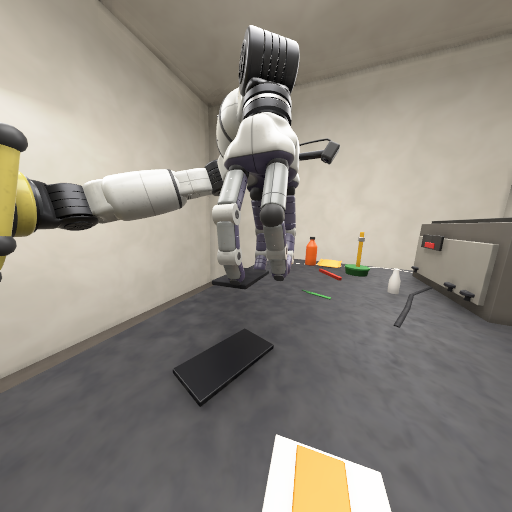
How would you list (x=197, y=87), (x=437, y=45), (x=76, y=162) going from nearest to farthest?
(x=76, y=162), (x=437, y=45), (x=197, y=87)

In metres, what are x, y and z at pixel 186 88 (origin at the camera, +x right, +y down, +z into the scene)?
(-0.910, -2.194, 2.388)

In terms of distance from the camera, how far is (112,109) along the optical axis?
1.64 metres

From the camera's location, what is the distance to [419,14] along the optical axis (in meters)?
1.51

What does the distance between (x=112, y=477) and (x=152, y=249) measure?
89.04 inches

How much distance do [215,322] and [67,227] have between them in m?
0.56

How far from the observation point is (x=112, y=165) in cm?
168.3

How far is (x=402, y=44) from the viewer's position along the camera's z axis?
175.9 centimetres

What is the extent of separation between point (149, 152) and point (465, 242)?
8.438ft

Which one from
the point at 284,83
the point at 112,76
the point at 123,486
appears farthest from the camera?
the point at 112,76

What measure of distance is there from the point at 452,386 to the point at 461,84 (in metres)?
2.94

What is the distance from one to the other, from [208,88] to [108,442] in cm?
331.9

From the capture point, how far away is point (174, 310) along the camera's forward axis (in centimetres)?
52.0

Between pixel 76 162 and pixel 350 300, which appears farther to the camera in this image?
pixel 76 162

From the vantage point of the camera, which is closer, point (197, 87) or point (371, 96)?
point (371, 96)

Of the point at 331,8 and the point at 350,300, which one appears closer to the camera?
the point at 350,300

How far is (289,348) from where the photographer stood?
1.232ft

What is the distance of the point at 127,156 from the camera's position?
179.5 centimetres

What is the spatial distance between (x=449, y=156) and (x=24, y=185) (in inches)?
121.07

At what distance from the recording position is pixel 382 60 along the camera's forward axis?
193.4 cm

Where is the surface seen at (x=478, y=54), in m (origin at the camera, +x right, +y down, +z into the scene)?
(2.093, -1.895, 1.714)

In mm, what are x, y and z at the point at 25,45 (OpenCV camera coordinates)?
(-1476, -1348, 1167)

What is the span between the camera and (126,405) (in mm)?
250
